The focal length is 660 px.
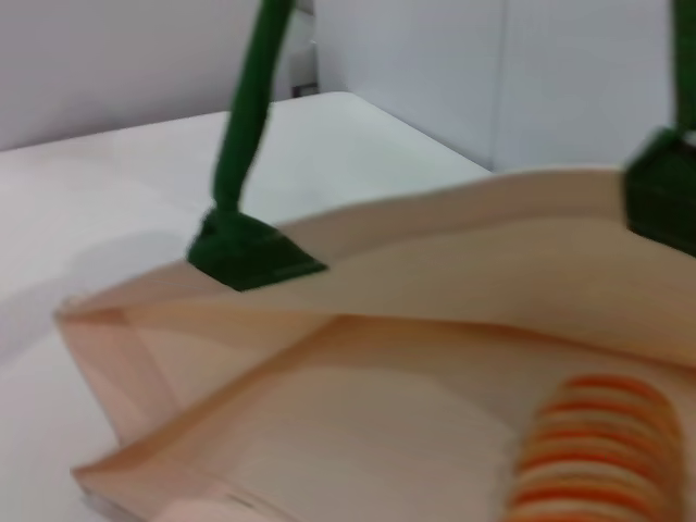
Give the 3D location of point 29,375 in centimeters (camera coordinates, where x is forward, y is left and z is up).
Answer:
(39.9, 19.5, -6.8)

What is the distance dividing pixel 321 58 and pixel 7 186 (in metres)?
0.466

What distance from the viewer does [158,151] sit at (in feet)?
2.305

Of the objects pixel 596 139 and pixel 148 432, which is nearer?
pixel 148 432

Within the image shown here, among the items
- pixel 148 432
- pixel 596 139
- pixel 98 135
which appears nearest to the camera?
pixel 148 432

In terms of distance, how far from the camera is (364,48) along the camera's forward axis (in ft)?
2.645

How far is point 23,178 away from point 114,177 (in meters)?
0.092

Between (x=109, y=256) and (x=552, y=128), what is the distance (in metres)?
0.369

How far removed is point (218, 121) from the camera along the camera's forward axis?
2.563ft

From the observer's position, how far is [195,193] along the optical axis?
612 millimetres

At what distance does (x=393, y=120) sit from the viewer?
0.769 metres

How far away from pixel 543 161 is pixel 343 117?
296 mm

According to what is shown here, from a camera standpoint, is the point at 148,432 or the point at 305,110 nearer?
the point at 148,432

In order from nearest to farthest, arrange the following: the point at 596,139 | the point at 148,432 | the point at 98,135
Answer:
the point at 148,432 < the point at 596,139 < the point at 98,135

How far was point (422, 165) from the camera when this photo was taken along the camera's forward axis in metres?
0.651

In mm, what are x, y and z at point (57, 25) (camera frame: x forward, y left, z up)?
(724, 325, 258)

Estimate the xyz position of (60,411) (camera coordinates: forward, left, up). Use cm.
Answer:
(37.3, 16.5, -8.4)

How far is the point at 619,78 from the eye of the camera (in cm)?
46.6

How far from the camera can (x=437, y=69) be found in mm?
671

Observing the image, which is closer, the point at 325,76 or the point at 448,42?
the point at 448,42

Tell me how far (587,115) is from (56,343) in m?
0.409

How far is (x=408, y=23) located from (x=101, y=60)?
35.4 cm

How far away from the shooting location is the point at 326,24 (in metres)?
0.889
